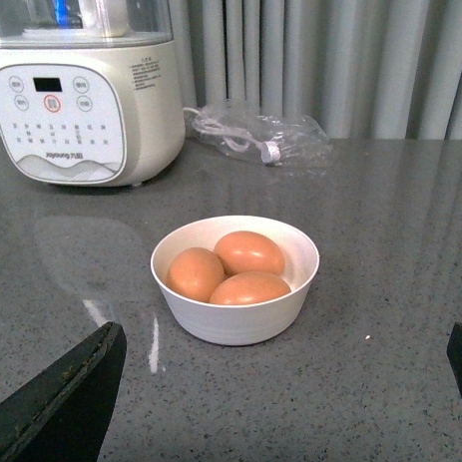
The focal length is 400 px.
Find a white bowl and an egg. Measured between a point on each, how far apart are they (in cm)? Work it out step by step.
White bowl: pixel (251, 323), depth ≈ 24.2 cm
Egg: pixel (253, 286), depth ≈ 25.1 cm
Gap across the image ≈ 2.1 cm
Depth gap = 25.1 − 24.2 = 0.9 cm
Total distance = √(gap across the image² + depth gap²) = √(2.1² + 0.9²) = 2.3 cm
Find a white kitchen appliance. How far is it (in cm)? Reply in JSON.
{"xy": [85, 90], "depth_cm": 40.2}
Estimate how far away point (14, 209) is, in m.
0.454
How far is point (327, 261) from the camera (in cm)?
35.2
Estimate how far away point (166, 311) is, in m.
0.296
